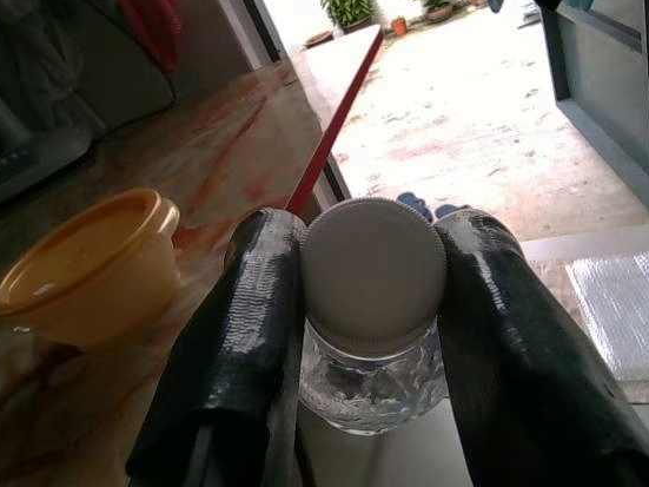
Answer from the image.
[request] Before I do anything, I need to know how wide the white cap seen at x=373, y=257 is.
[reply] Close to 2.6cm.
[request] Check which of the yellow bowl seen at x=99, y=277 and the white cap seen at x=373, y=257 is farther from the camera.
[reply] The yellow bowl is further.
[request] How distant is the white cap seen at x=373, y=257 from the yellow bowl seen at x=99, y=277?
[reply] I get 24.2cm.
